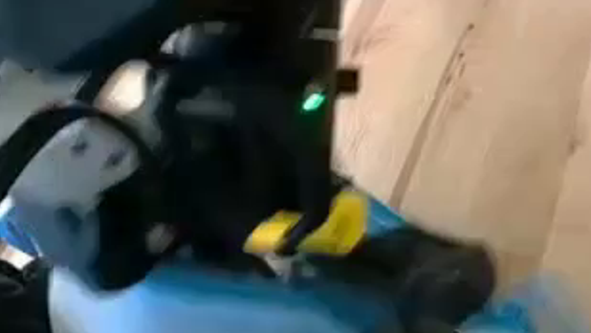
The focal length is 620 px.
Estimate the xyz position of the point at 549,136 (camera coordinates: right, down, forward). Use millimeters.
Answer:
(133, -16, 316)

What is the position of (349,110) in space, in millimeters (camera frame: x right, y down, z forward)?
(38, -39, 440)

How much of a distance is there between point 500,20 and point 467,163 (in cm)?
11.8

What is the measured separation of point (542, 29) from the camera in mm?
372

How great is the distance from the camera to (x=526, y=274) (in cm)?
27.1

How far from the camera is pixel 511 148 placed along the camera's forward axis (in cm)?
32.5

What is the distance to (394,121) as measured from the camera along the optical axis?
40.0 cm

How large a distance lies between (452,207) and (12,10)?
0.239m

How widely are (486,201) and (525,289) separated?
0.059 meters

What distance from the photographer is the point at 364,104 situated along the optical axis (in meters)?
0.434

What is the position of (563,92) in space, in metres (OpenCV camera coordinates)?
(0.145, -0.040, 0.330)

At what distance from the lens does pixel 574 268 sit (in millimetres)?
259

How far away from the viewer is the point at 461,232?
0.309 m

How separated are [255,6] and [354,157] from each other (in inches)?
9.74

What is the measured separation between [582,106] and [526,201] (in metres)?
0.063

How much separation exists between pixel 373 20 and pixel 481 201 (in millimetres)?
229

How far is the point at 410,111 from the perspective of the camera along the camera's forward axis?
39.8 cm

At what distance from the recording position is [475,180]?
327 mm
